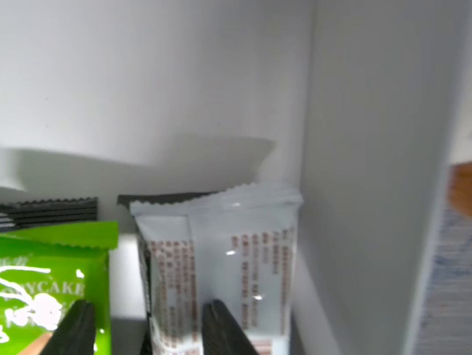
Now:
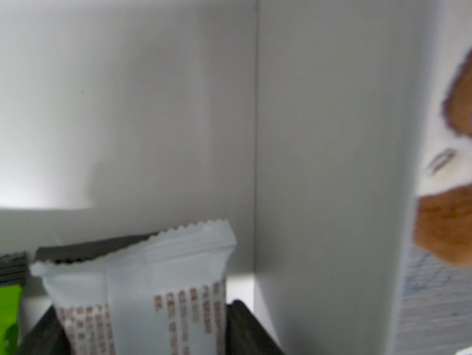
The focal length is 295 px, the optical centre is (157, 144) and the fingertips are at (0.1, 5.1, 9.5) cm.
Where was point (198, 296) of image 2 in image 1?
[269, 240]
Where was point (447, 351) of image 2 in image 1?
out of view
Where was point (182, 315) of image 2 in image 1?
[254, 255]
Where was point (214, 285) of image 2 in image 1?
[283, 232]
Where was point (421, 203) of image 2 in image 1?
[465, 168]
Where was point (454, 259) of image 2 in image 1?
out of view
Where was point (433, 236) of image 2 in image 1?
out of view
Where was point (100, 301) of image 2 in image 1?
[185, 238]
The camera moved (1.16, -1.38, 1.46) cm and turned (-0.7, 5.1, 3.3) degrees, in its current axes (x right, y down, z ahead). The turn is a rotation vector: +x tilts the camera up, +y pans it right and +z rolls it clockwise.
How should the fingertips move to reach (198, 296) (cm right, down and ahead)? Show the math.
In image 1: (269, 240)
Lens distortion: small
Corrected for the turn = (269, 240) rotated by (0.7, -5.1, -3.3) degrees = (245, 228)
Disparity in y = 228 - 296 = -68 px
Pixels from centre = 228 - 144 = 84 px
Depth = (focal length * move down - pixels from centre * move ahead) / disparity = (295 * (-1.38) - 84 * 1.46) / (-68) = (-407.1 - 122.64) / (-68) = -529.74 / (-68) = 7.8 cm
Right of the camera: about 1.1 cm
Down from the camera: about 3.7 cm
Offset = (right, down, depth) - fingertips = (1.1, 3.7, 7.8) - (0.1, 5.1, 9.5) = (1.0, -1.4, -1.7) cm
Would the fingertips close on that exact spot? no
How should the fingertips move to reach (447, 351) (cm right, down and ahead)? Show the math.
In image 1: out of view, so can't triangulate
Depth: about 13.5 cm
Right of the camera: about 13.3 cm
Down from the camera: about 8.8 cm
Offset = (right, down, depth) - fingertips = (13.3, 8.8, 13.5) - (0.1, 5.1, 9.5) = (13.2, 3.7, 4.0) cm
Would the fingertips close on that exact spot? no
